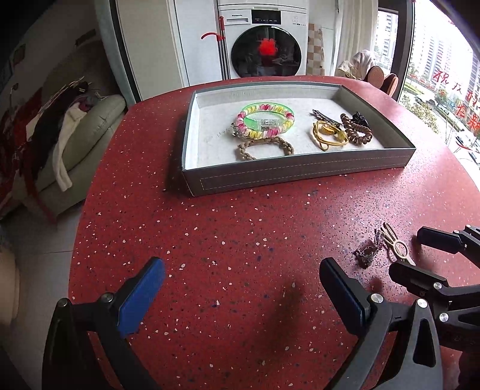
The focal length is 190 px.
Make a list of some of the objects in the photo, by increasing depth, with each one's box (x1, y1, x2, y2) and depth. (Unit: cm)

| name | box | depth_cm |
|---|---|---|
| brown braided bracelet | [238, 137, 294, 160] | 19.6 |
| grey shallow tray | [182, 81, 416, 196] | 19.7 |
| colorful beaded bracelet | [236, 103, 295, 139] | 20.4 |
| brown braided bracelet | [340, 113, 373, 145] | 20.7 |

